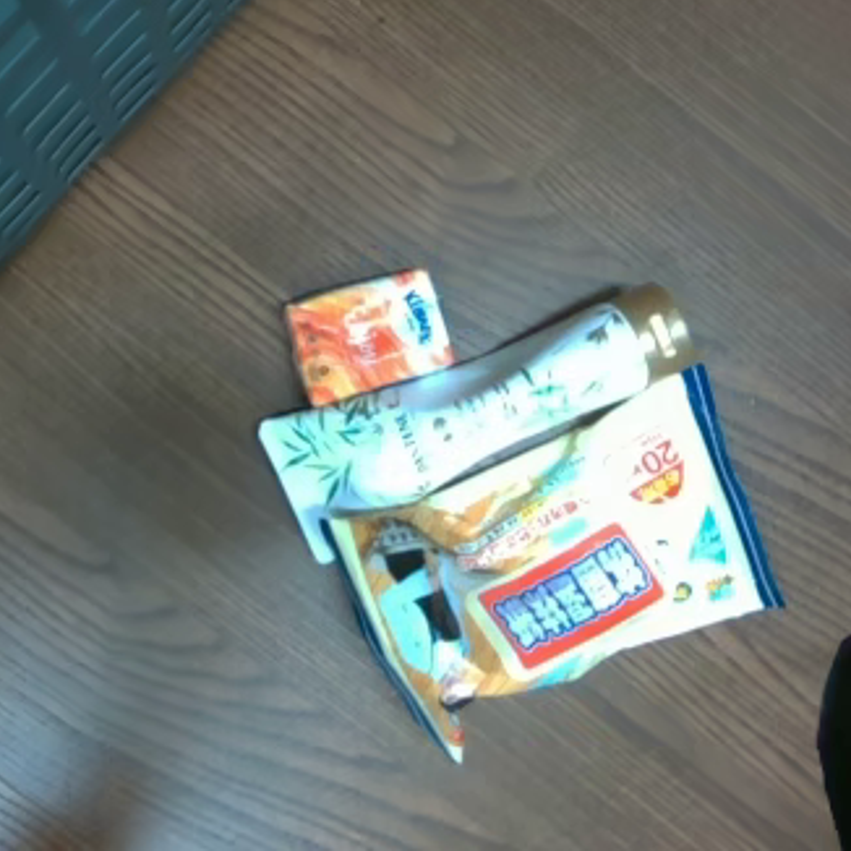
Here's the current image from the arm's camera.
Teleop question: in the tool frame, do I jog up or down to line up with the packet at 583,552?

Down

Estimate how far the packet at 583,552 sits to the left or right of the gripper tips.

108 millimetres right

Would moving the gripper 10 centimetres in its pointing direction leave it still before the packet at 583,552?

Yes

